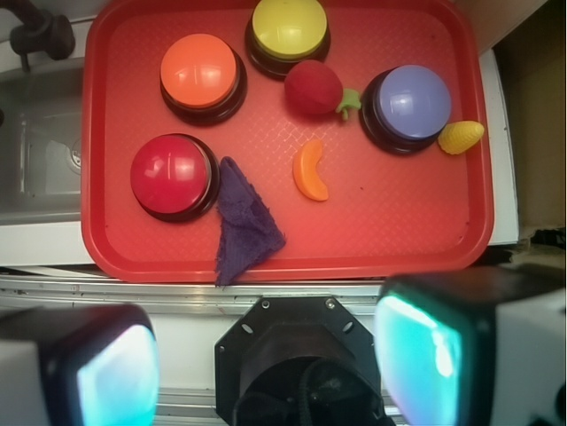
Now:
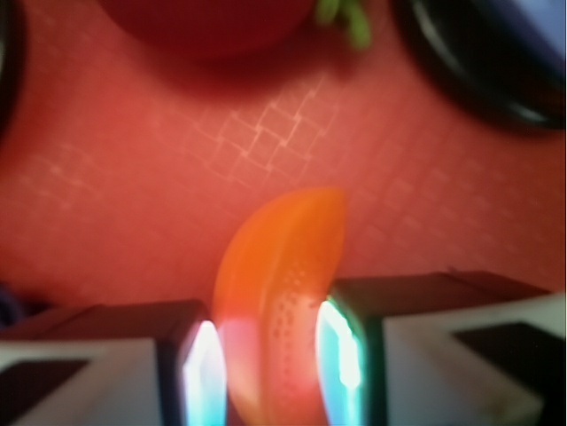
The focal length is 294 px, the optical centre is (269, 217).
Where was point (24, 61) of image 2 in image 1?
[246, 93]
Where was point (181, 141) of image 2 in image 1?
[290, 132]
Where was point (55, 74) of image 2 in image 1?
[256, 101]
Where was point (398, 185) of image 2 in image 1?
[348, 159]
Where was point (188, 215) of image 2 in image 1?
[287, 153]
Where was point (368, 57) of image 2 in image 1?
[348, 121]
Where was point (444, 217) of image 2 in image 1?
[360, 172]
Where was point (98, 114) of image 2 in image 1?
[268, 118]
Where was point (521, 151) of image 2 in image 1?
[389, 158]
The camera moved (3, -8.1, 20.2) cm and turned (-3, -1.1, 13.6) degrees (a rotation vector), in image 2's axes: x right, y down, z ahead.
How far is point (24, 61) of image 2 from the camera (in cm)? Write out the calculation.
Same point in image 1: (246, 93)
Lens distortion: too large to triangulate
Depth by eye ~ 8.3 cm
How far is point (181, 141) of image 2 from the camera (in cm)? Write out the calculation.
Same point in image 1: (290, 132)
Lens distortion: small
With the camera's turn undone = (290, 132) rotated by (3, 1.1, -13.6) degrees = (273, 112)
Shift in x = 273 - 181 = 92 px
Pixels from centre = 273 - 269 = 4 px
Depth = (focal length * move right - pixels from centre * move ahead) / shift = (294 * 3 - 4 * 20.2) / 92 = (882 - 80.8) / 92 = 801.2 / 92 = 8.7 cm
